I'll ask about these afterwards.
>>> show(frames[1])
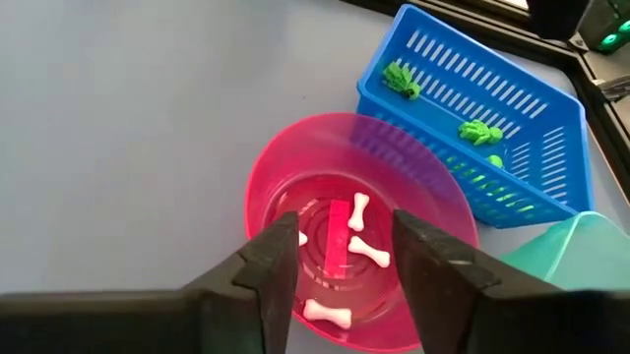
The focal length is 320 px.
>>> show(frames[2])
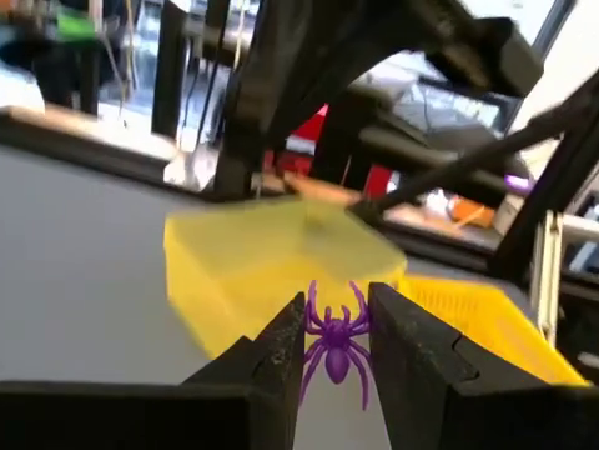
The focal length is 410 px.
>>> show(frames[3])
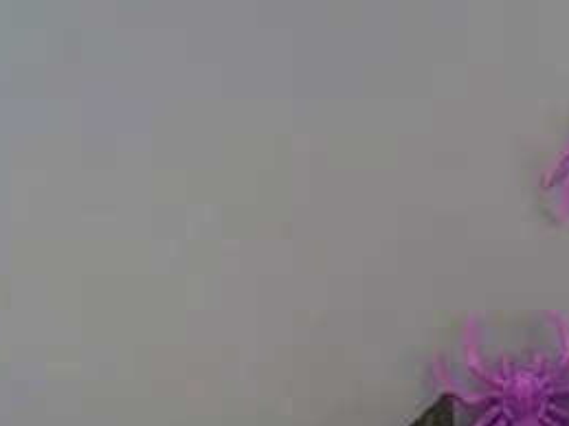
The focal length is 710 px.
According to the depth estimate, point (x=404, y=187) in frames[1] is 20.2 centimeters from the camera.
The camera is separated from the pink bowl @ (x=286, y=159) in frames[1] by 17.7 centimeters.
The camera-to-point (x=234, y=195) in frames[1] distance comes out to 18.7 centimeters.
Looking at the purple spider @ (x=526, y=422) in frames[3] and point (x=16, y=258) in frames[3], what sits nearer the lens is the purple spider @ (x=526, y=422) in frames[3].
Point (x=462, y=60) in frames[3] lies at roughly 13.2 centimeters from the camera.
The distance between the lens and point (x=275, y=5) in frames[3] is 14.5 centimeters.
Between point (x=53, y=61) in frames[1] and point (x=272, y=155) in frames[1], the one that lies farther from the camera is point (x=53, y=61) in frames[1].
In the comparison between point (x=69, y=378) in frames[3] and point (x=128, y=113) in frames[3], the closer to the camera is point (x=69, y=378) in frames[3].
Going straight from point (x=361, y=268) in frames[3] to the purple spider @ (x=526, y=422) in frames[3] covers 3.7 centimeters.
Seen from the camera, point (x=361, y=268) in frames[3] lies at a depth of 11.8 centimeters.
